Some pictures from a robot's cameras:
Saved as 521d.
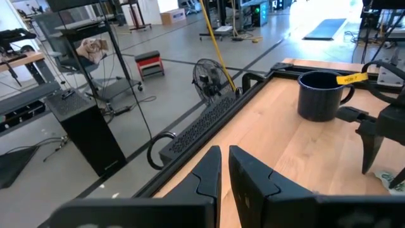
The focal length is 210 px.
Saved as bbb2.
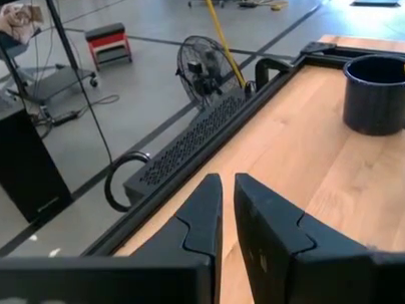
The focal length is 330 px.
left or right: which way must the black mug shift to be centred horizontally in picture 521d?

left

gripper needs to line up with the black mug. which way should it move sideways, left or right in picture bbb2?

right

